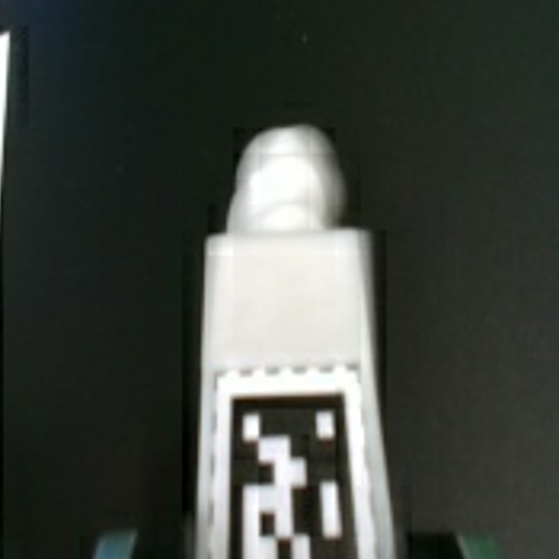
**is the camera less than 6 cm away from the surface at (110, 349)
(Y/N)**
N

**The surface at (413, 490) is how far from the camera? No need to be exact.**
11 cm

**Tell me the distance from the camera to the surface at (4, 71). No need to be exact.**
17 cm

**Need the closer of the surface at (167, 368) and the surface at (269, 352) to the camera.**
the surface at (269, 352)

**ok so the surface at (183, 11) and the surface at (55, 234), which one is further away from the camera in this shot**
the surface at (183, 11)

